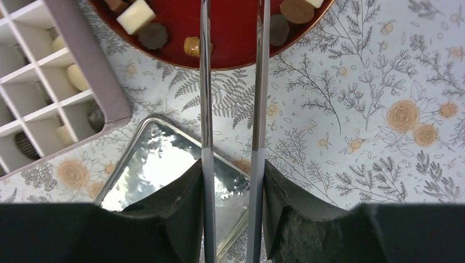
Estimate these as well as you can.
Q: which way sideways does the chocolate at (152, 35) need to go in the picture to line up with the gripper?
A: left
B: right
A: B
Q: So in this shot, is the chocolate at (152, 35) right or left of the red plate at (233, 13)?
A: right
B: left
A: B
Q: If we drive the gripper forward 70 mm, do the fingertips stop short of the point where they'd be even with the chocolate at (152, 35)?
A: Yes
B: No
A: A
